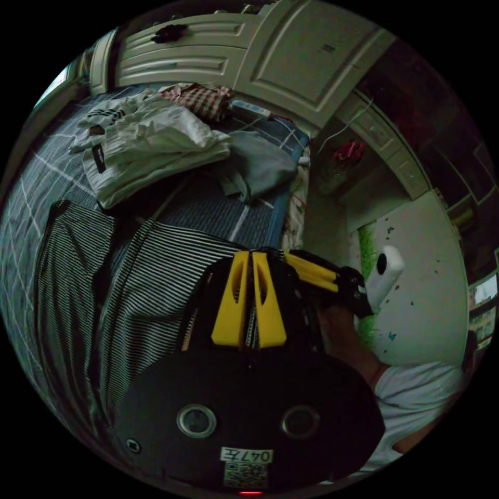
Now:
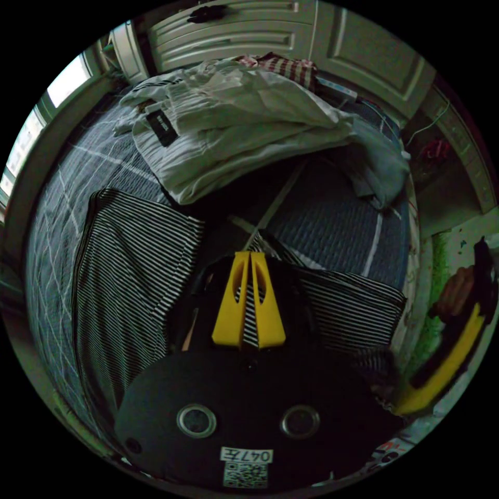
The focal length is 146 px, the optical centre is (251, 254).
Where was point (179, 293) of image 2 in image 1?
[102, 264]
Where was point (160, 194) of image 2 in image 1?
[96, 204]
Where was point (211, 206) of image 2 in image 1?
[124, 210]
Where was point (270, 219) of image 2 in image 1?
[157, 216]
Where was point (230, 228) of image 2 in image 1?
[133, 223]
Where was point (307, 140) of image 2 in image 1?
[182, 163]
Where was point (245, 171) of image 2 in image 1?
[140, 188]
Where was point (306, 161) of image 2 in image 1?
[191, 176]
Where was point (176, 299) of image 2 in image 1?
[100, 267]
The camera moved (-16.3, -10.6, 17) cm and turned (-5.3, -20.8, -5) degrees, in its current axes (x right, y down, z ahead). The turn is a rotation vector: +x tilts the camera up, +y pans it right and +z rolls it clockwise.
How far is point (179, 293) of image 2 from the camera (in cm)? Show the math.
In image 1: (102, 264)
Lens distortion: too large to triangulate
Estimated depth ≈ 24.3 cm
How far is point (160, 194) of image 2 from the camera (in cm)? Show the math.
In image 1: (96, 204)
Lens distortion: too large to triangulate
Estimated depth ≈ 30.3 cm
